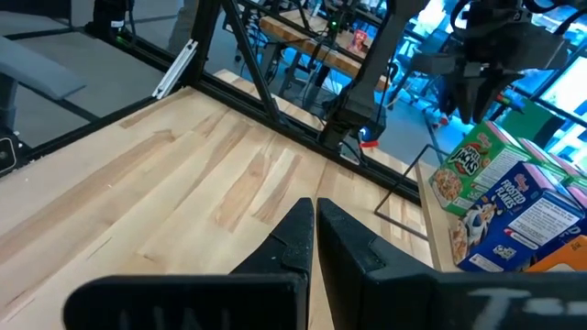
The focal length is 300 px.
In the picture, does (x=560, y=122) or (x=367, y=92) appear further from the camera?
(x=560, y=122)

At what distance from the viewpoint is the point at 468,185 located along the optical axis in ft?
1.314

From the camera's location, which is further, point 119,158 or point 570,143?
point 570,143

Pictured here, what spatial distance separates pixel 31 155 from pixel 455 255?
555mm

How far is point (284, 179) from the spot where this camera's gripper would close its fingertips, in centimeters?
47.9

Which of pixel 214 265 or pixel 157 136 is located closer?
pixel 214 265

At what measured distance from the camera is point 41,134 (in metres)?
0.451

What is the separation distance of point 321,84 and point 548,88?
128.95 inches

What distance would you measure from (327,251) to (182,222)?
1.223 ft

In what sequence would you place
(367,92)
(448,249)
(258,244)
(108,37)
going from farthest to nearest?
(108,37), (367,92), (258,244), (448,249)

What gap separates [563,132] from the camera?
410.5 cm

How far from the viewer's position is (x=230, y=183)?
516 mm

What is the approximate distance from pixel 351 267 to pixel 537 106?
17.599 ft

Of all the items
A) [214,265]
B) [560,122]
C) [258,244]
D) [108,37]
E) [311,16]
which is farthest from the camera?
[560,122]

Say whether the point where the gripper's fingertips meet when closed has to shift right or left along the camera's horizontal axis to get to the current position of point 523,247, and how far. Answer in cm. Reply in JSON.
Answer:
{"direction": "right", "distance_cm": 22.4}

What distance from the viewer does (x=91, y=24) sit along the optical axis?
2.381 ft

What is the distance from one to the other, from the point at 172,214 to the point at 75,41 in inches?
118.88

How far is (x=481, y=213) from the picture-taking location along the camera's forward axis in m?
0.343

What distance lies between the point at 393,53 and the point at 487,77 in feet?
0.788

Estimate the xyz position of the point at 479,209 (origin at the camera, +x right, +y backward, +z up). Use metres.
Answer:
(0.222, -0.352, -0.054)

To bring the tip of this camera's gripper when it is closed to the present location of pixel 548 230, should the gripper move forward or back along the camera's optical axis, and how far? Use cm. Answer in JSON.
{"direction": "forward", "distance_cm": 17.5}

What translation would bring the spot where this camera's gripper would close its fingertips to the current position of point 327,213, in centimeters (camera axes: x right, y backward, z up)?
(0.0, 1.9, 0.4)

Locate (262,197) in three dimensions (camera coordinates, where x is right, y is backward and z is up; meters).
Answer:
(-0.052, -0.521, -0.058)

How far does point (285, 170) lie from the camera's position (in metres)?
0.614

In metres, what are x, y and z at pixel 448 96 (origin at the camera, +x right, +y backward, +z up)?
(0.222, -0.424, 0.097)

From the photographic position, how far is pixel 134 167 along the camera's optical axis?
0.457 meters

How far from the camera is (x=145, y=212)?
40.3 centimetres
